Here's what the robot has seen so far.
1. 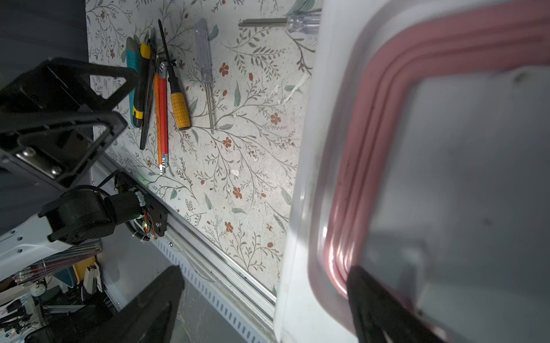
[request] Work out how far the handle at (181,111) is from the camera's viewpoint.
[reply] Approximately 31.2 cm.
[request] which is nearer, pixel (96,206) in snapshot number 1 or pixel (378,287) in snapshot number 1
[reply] Pixel (378,287) in snapshot number 1.
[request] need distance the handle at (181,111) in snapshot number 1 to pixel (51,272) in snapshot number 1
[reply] Approximately 72.3 cm.
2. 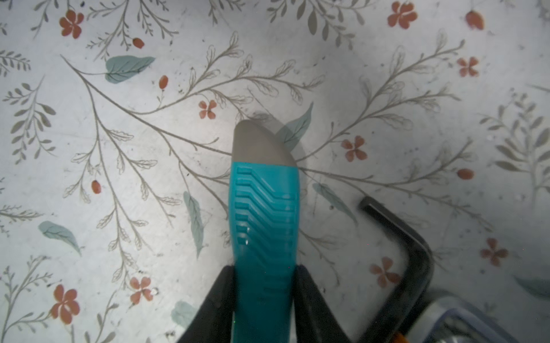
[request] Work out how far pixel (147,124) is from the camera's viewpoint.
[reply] Approximately 11.7 cm.
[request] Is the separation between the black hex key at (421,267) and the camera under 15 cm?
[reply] Yes.
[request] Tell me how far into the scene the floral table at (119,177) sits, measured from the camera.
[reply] Approximately 11.5 cm.
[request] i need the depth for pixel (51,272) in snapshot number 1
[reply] Approximately 60.1 cm.
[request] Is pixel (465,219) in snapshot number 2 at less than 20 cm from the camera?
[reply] Yes.
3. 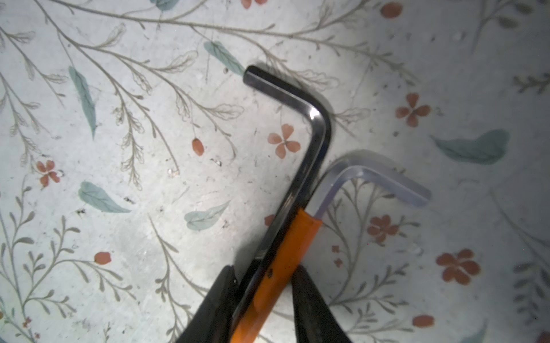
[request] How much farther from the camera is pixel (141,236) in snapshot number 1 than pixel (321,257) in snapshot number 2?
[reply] 39.1 cm.
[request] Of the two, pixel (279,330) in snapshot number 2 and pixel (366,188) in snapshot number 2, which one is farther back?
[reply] Pixel (366,188) in snapshot number 2.
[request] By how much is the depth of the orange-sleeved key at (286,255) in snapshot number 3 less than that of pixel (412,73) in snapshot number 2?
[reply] 2.1 cm.
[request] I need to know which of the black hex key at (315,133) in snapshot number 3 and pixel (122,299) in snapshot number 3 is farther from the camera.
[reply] Pixel (122,299) in snapshot number 3.
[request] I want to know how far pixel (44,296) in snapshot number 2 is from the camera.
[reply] Approximately 11.2 cm.
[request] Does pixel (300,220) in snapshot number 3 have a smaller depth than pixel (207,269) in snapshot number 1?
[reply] Yes.
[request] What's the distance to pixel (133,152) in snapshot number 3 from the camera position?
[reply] Approximately 10.0 cm.
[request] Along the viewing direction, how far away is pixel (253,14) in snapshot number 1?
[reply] Approximately 23.4 cm.
